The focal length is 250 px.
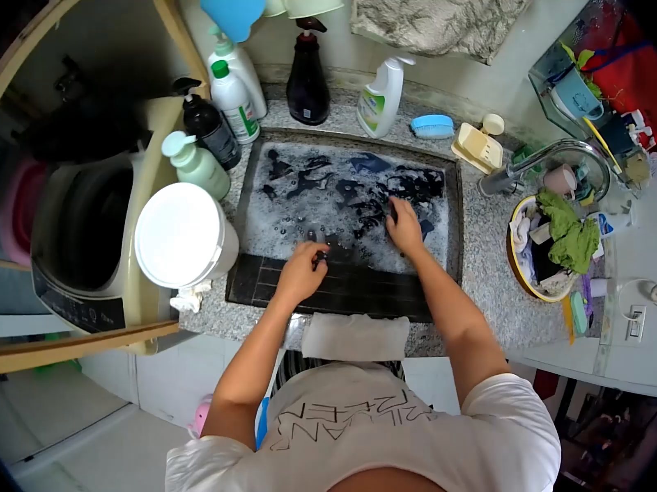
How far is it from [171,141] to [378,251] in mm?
486

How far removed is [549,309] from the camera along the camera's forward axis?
0.511 meters

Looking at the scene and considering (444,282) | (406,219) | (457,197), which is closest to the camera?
(444,282)

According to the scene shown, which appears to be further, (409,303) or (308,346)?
(409,303)

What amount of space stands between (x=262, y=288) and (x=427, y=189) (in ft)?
1.599

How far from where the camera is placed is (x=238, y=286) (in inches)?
20.37

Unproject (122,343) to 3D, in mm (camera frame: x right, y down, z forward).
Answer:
(-328, 154, 281)

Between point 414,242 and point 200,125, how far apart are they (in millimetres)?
451

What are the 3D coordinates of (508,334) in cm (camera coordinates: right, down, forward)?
(46.0, 22.3, 49.4)

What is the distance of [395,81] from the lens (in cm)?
36.7

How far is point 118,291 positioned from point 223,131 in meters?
0.358

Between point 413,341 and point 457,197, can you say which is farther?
point 457,197

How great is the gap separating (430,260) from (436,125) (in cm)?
31.7

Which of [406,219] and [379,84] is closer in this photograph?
[379,84]

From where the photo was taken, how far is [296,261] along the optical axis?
0.436m

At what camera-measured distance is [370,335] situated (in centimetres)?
46.6

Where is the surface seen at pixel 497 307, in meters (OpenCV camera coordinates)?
(0.411, 0.146, 0.501)

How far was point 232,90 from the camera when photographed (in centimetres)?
35.3

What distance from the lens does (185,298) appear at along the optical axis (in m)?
0.454

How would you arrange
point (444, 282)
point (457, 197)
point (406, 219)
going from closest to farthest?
point (444, 282) → point (406, 219) → point (457, 197)

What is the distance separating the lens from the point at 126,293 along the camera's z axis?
0.336 m

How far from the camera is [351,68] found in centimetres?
43.2

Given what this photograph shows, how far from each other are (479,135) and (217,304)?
728mm
